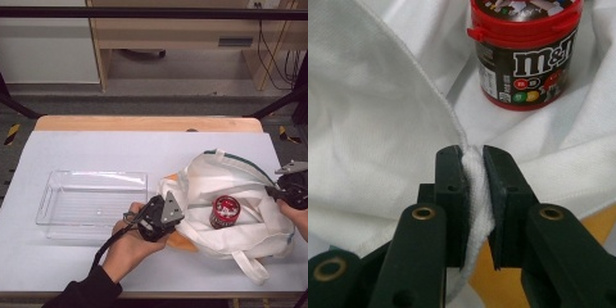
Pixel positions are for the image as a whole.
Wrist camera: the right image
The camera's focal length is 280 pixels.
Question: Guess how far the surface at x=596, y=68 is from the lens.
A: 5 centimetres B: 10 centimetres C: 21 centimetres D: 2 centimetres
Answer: C: 21 centimetres

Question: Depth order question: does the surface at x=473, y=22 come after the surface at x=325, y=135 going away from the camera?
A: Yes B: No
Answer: A: Yes

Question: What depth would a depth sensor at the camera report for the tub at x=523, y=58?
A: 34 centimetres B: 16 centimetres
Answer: B: 16 centimetres

